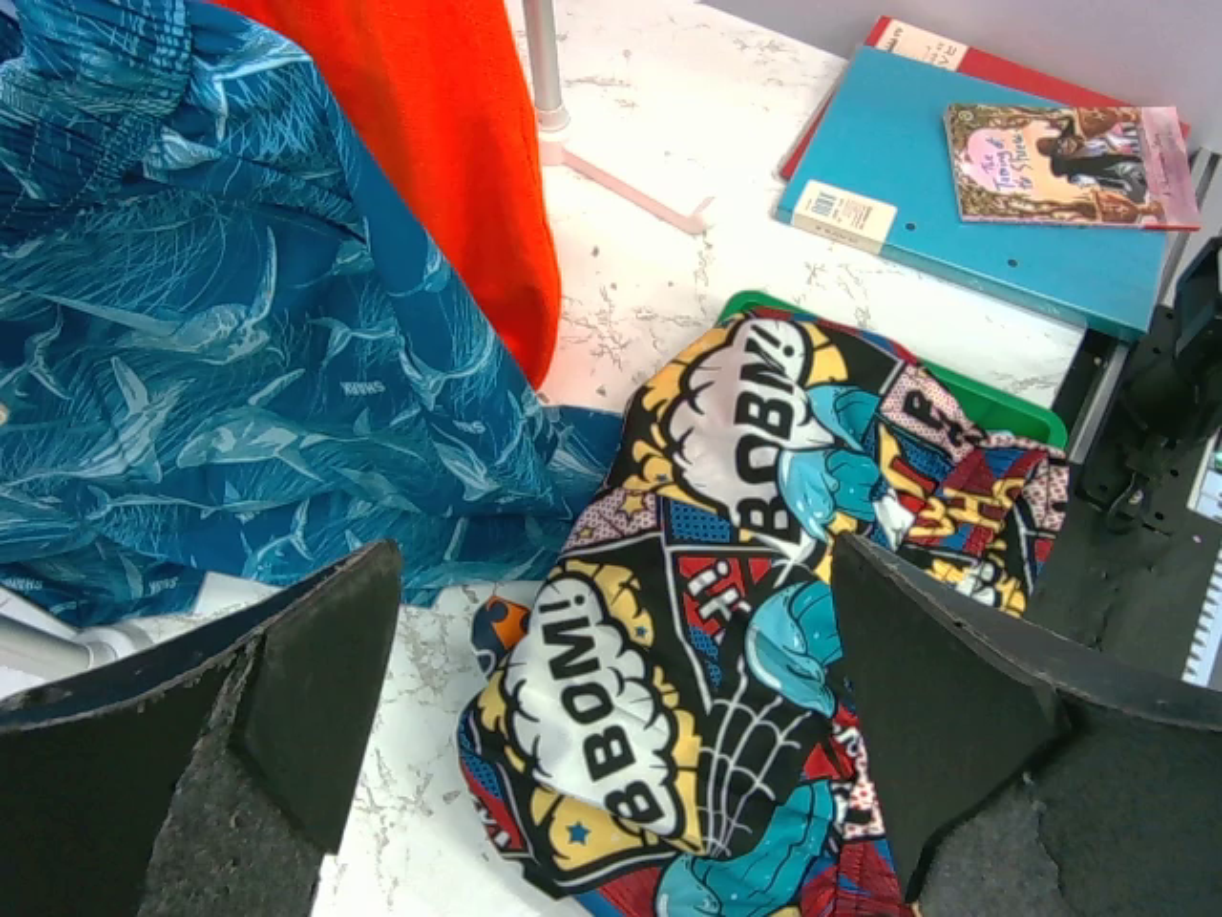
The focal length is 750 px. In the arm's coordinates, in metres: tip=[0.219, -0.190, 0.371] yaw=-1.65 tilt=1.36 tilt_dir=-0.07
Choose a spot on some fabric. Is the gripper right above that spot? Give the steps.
Fabric: pixel (663, 753)
Spot straight below the gripper: (641, 734)
Offset right in the image ≈ 0.011 m
Offset up in the image ≈ -0.008 m
Image right, in the arm's axes = (cos(yaw), sin(yaw)) = (cos(-1.65), sin(-1.65)) = (-0.079, -0.997)
Image up, in the arm's axes = (-sin(yaw), cos(yaw)) = (0.997, -0.079)
Move = offset right * image right + offset up * image up = 0.011 * (-0.079, -0.997) + (-0.008) * (0.997, -0.079) = (-0.009, -0.010) m
Goal = tip + move = (0.219, -0.190) + (-0.009, -0.010) = (0.210, -0.200) m
Length of the move = sqrt((-0.009)^2 + (-0.010)^2) = 0.013 m
Lined up (within 0.02 m)? 0.013 < 0.02, so yes
